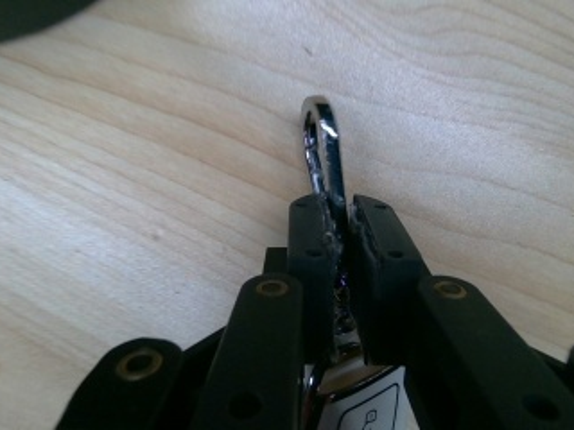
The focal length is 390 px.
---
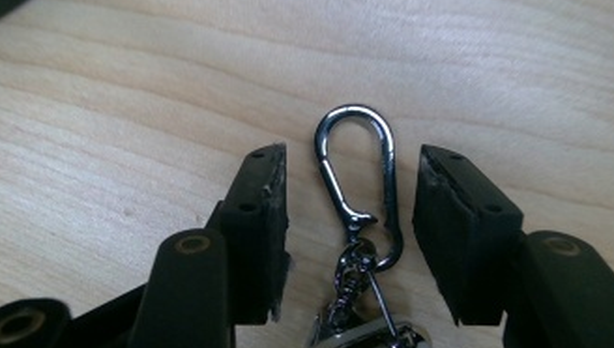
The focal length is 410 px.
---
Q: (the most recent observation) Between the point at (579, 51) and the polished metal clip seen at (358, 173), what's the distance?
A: 2.8 inches
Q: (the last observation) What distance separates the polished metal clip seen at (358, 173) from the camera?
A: 4.5 inches
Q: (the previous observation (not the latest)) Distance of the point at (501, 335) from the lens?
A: 2.3 inches
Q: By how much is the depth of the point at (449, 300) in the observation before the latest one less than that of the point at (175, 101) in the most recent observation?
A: 1.8 inches
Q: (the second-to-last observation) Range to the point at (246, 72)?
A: 4.4 inches
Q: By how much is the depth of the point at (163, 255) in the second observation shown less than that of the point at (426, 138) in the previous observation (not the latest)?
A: 1.8 inches
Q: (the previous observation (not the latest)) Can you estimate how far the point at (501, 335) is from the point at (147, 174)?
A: 3.8 inches
